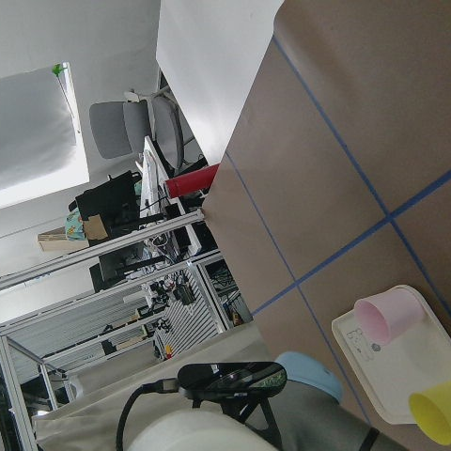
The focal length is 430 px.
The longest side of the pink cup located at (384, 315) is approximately 99 mm.
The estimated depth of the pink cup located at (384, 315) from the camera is 647 mm.
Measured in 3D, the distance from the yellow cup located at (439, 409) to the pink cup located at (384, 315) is 160 mm.
